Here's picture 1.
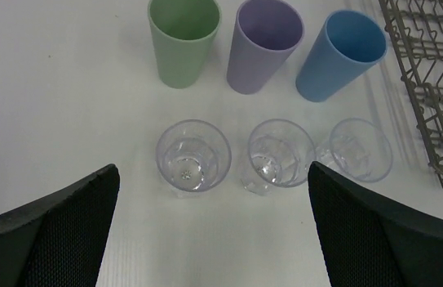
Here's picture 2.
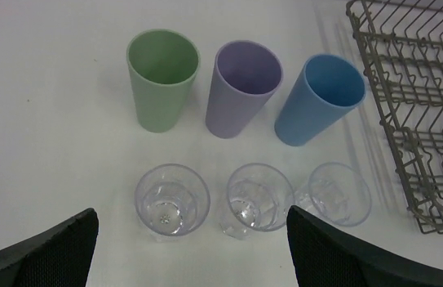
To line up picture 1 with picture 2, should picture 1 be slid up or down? down
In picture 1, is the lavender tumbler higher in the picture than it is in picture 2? yes
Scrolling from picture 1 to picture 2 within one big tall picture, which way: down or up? up
